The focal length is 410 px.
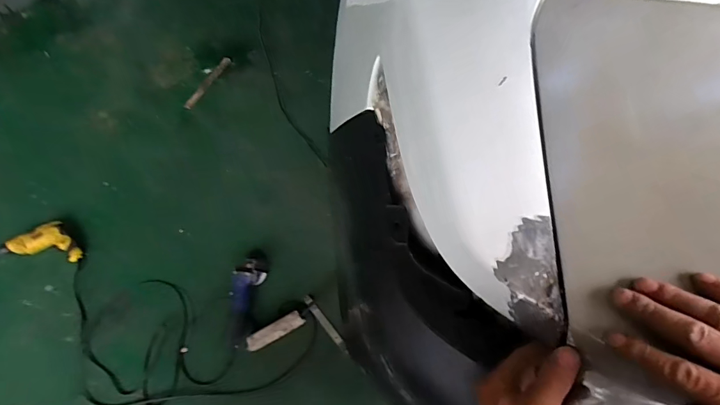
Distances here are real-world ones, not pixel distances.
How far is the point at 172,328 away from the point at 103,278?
299mm

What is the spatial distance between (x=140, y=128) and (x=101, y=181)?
0.299 meters

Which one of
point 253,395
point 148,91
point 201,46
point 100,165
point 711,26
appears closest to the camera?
point 711,26

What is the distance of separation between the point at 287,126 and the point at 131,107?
69.8cm

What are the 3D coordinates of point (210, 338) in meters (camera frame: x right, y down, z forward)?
(-0.508, 0.461, 1.394)

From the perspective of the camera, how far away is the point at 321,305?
1.419 meters

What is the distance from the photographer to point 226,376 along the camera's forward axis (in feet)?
4.147

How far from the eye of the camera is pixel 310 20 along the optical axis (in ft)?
7.053

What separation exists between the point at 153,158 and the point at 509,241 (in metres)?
1.667

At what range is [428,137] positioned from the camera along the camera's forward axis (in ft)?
1.435

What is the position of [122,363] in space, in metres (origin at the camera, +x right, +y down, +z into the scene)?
(-0.737, 0.501, 1.276)

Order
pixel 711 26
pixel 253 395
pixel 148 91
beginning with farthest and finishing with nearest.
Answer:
pixel 148 91 → pixel 253 395 → pixel 711 26

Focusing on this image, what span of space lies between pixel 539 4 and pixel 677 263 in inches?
10.96

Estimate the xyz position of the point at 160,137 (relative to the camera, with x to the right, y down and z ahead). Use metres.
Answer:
(-0.859, -0.282, 1.768)

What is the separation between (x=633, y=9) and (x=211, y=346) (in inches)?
55.85

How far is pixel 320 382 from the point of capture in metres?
1.248

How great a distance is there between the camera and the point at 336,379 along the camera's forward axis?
1242 millimetres

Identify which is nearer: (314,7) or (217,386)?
(217,386)

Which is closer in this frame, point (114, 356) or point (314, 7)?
point (114, 356)

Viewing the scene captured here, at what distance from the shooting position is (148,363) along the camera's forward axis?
1.275 m

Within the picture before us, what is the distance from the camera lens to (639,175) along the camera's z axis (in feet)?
1.150

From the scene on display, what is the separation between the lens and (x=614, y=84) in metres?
0.375
